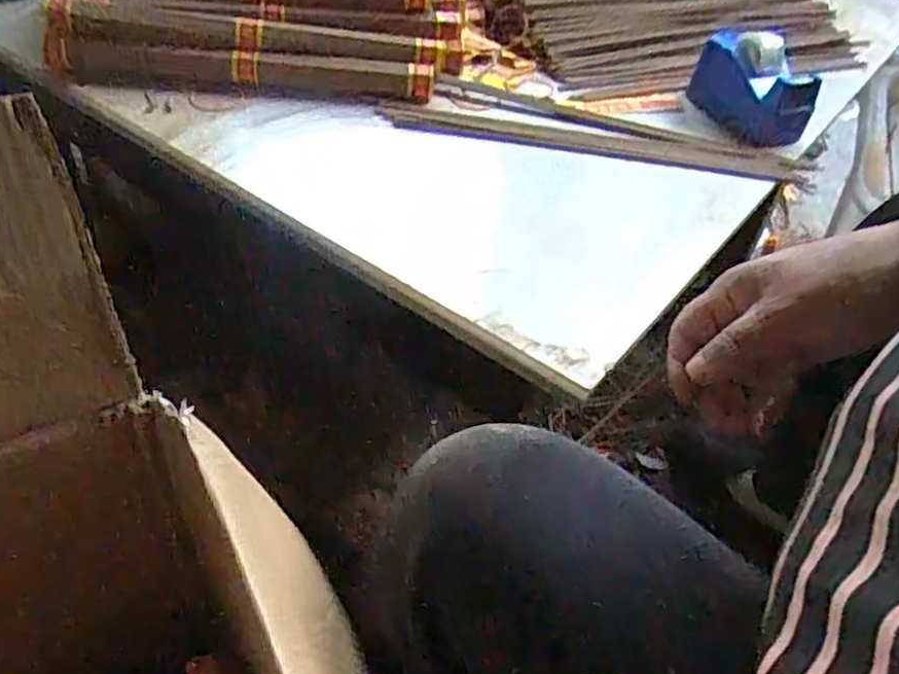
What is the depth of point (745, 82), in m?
0.547
